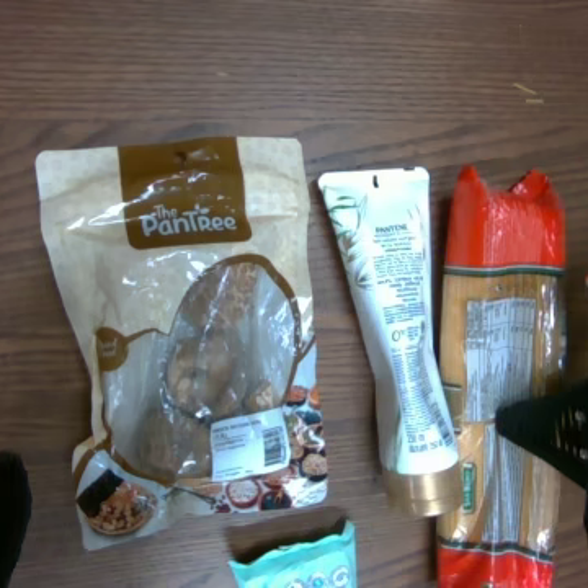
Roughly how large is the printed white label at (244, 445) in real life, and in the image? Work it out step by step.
Physical size ≈ 4.5 cm
Edge pixels: (212, 453), (285, 437)
Size in pixels = √((285 - 212)² + (453 - 437)²) = 75 px
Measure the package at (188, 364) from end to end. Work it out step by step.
Physical size ≈ 21.6 cm
Edge pixels: (168, 144), (202, 513)
Size in pixels = √((202 - 168)² + (513 - 144)²) = 371 px
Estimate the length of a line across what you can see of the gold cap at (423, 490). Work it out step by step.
Physical size ≈ 4.3 cm
Edge pixels: (389, 494), (461, 486)
Size in pixels = √((461 - 389)² + (494 - 486)²) = 72 px
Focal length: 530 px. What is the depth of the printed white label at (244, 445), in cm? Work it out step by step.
Distance = focal length × physical size / size in pixels = 530 × 4.5 / 75 = 31.8 cm
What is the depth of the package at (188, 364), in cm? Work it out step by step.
Distance = focal length × physical size / size in pixels = 530 × 21.6 / 371 = 30.9 cm
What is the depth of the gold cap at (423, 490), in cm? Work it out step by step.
Distance = focal length × physical size / size in pixels = 530 × 4.3 / 72 = 31.7 cm
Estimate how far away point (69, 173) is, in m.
0.291
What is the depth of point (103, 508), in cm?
29.1
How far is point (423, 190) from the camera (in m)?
0.335
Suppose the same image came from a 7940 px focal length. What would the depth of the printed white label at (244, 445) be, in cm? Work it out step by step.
Distance = focal length × physical size / size in pixels = 7940 × 4.5 / 75 = 476.4 cm
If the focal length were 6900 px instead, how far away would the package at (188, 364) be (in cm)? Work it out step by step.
Distance = focal length × physical size / size in pixels = 6900 × 21.6 / 371 = 401.7 cm
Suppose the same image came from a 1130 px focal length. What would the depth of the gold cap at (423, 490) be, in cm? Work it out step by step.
Distance = focal length × physical size / size in pixels = 1130 × 4.3 / 72 = 67.5 cm
